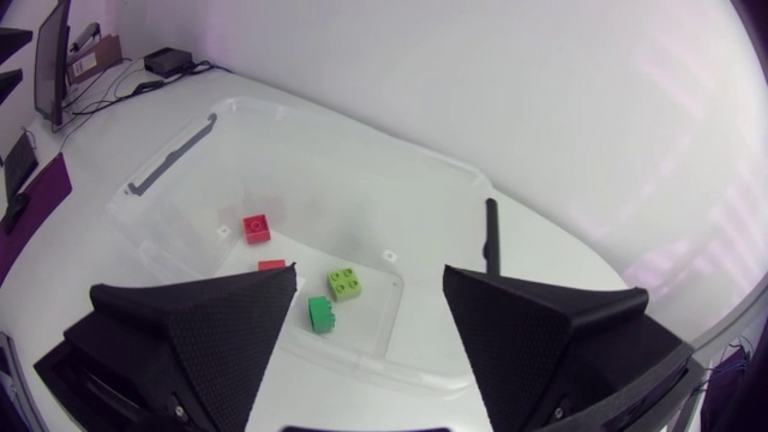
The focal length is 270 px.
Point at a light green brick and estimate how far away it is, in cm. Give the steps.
Position in the image: (348, 282)
Endpoints: (338, 269), (350, 298)
Apparent size = √((350 − 338)² + (298 − 269)²) = 31 px
Actual size ≈ 3.7 cm
Distance from the camera = focal length × actual size / apparent size = 270 × 3.7 / 31 = 32.2 cm
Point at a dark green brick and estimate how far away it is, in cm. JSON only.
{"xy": [321, 315], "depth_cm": 25.9}
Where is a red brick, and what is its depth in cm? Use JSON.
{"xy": [256, 226], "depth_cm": 33.9}
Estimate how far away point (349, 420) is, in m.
0.215
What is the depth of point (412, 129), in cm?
55.5
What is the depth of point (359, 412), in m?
0.223
